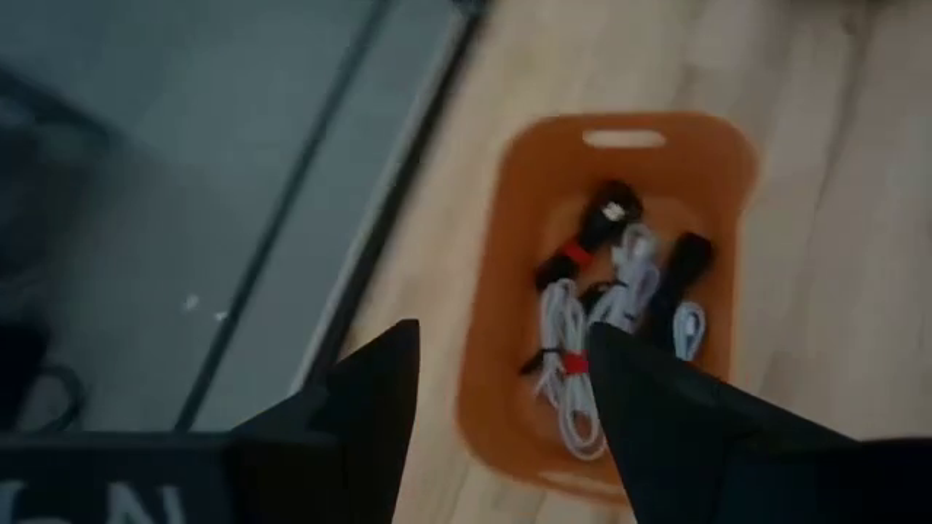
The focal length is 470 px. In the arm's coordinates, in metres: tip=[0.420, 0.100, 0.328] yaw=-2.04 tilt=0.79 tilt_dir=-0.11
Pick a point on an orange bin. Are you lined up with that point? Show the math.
Orange bin: pixel (677, 153)
Spot straight below the gripper: (612, 424)
Gap right in the picture: about 0.078 m
Gap up in the picture: about 0.201 m
Picture right, in the arm's axes = (cos(yaw), sin(yaw)) = (cos(-2.04), sin(-2.04)) = (-0.452, -0.892)
Picture up, in the arm's axes = (-sin(yaw), cos(yaw)) = (0.892, -0.452)
Move = gap right * picture right + gap up * picture up = 0.078 * (-0.452, -0.892) + 0.201 * (0.892, -0.452) = (0.144, -0.160) m
Goal = tip + move = (0.420, 0.100) + (0.144, -0.160) = (0.564, -0.060) m
Distance to move = sqrt(0.144^2 + (-0.160)^2) = 0.215 m
Lined up (within 0.02 m)? 0.215 >= 0.02, so no
